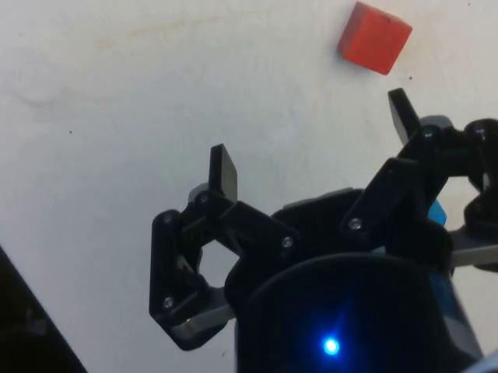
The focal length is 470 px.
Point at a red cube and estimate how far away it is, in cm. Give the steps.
Pixel: (374, 37)
Opposite edges: (346, 27), (401, 52)
Apparent size = sqrt((401 - 346)^2 + (52 - 27)^2) = 60 px
Physical size ≈ 6.2 cm
Distance from the camera = focal length * physical size / apparent size = 470 * 6.2 / 60 = 48.6 cm
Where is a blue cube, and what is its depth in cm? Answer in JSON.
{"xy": [438, 211], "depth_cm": 55.1}
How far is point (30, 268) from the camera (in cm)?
66.0
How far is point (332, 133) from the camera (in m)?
0.550
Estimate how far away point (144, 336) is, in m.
0.722
